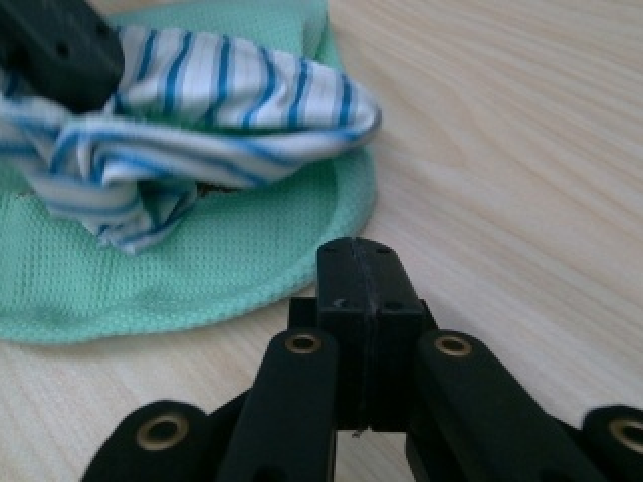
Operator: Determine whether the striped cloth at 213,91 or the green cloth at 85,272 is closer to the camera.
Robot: the striped cloth
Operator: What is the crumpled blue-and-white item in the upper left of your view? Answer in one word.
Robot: Cloth
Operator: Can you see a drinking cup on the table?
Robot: No, there is no drinking cup in view.
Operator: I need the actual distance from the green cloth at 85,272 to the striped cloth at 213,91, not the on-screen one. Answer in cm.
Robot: 7.6 cm
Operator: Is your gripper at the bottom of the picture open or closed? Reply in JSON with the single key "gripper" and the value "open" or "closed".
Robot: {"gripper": "closed"}
